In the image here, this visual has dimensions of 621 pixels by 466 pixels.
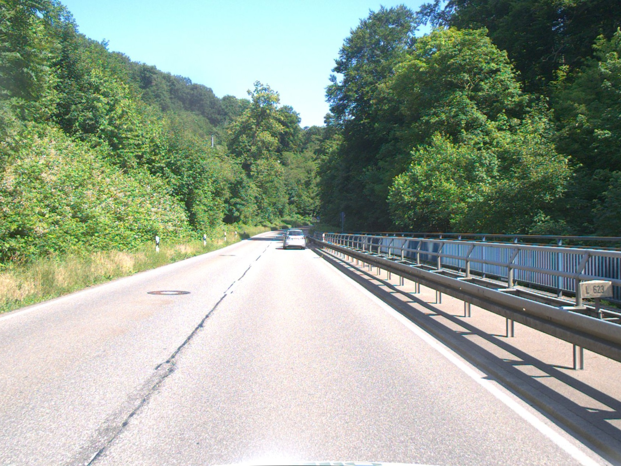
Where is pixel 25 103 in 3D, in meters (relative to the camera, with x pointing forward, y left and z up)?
(12.47, 5.72, 2.48)

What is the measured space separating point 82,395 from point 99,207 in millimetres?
22322

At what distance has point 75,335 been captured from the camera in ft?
30.1

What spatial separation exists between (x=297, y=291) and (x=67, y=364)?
917 centimetres

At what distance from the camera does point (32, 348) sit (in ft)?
26.6

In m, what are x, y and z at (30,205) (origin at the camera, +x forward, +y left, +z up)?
(17.28, 7.79, 0.73)

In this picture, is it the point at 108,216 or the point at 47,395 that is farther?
the point at 108,216

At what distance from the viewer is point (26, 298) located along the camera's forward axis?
13.2 metres

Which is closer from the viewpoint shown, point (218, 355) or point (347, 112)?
point (218, 355)

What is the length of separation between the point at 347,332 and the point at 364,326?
2.49 feet

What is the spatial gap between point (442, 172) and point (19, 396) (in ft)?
108

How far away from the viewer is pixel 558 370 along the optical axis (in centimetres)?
672

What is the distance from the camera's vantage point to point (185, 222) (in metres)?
40.8

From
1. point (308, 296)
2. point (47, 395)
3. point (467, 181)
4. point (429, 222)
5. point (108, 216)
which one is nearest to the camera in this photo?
point (47, 395)

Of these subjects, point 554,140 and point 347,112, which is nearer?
point 554,140

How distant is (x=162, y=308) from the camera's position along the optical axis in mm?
12328

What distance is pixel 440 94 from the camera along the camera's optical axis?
44.5 metres

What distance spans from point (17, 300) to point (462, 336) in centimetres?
888

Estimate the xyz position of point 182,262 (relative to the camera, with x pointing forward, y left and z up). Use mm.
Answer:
(29054, 5959, -1295)

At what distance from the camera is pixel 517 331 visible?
9.05 meters

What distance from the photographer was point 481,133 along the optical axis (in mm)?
42356

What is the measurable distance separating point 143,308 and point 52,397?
671 cm

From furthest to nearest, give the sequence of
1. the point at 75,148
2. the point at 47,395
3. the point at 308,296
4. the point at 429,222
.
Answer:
the point at 429,222 > the point at 75,148 > the point at 308,296 > the point at 47,395
